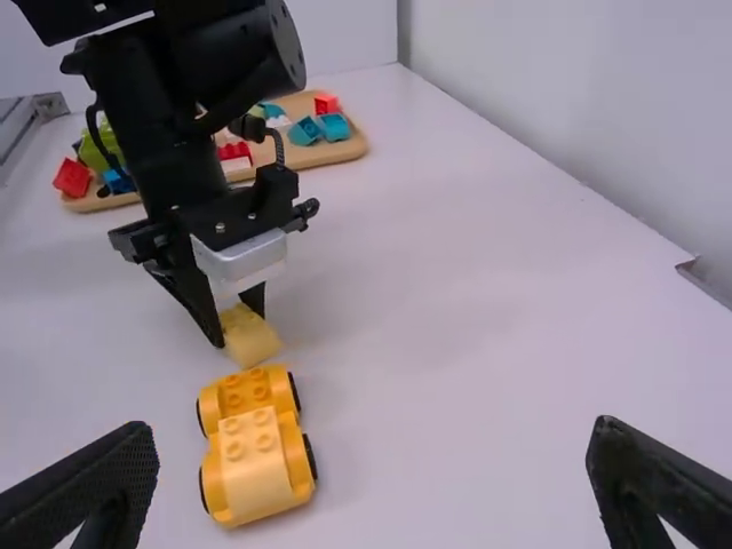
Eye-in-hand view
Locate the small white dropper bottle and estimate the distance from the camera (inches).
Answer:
I can't tell, because I don't see any small white dropper bottle.
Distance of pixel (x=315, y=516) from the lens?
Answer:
I'd say 9.7 inches.
